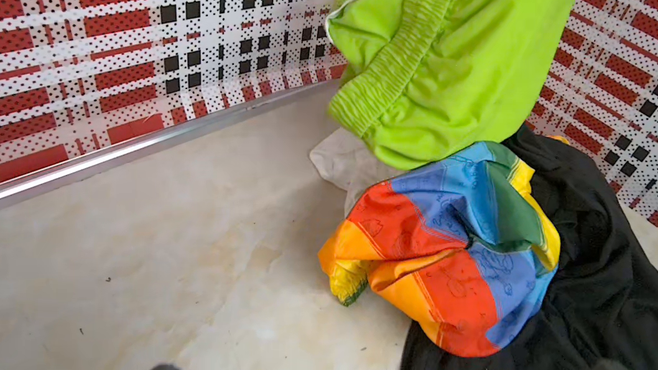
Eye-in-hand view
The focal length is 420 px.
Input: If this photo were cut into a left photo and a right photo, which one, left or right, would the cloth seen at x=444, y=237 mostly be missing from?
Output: left
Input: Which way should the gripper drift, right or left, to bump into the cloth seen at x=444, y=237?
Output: right
